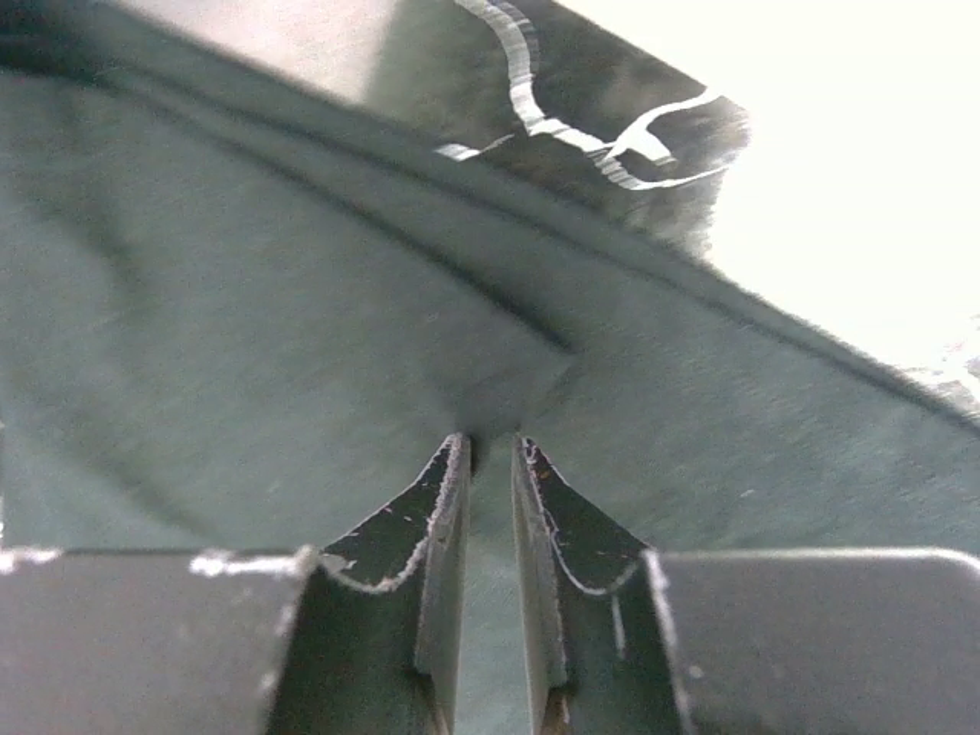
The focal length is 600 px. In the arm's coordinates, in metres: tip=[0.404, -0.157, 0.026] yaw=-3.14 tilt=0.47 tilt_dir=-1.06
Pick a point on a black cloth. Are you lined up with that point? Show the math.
Black cloth: pixel (261, 294)
Spot straight below the gripper: (495, 439)
Offset right in the picture ≈ -0.061 m
Offset up in the picture ≈ 0.035 m
Picture right, in the arm's axes = (cos(yaw), sin(yaw)) = (cos(-3.14), sin(-3.14)) = (-1.000, -0.002)
Picture up, in the arm's axes = (-sin(yaw), cos(yaw)) = (0.002, -1.000)
Move = offset right · picture right + offset up · picture up = -0.061 · (-1.000, -0.002) + 0.035 · (0.002, -1.000) = (0.061, -0.035) m
Goal = tip + move = (0.404, -0.157) + (0.061, -0.035) = (0.465, -0.192) m
Distance to move = √(0.061² + (-0.035)²) = 0.070 m
Lined up (within 0.02 m)? 0.070 ≥ 0.02, so no
